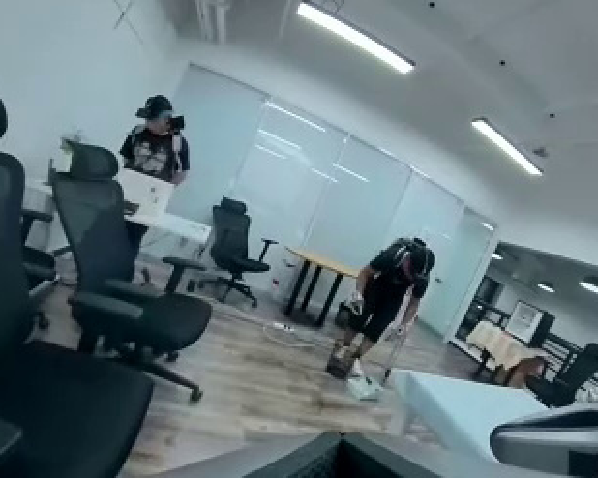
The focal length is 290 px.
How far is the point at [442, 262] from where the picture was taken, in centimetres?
Somewhere near 439.0 cm.

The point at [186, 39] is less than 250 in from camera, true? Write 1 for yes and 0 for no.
1

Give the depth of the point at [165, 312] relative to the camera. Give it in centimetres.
About 124.7 cm from the camera.

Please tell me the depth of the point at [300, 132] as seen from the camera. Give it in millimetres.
About 3683 mm.

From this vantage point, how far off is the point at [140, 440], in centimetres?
96.9 cm.

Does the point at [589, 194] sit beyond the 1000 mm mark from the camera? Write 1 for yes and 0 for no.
1

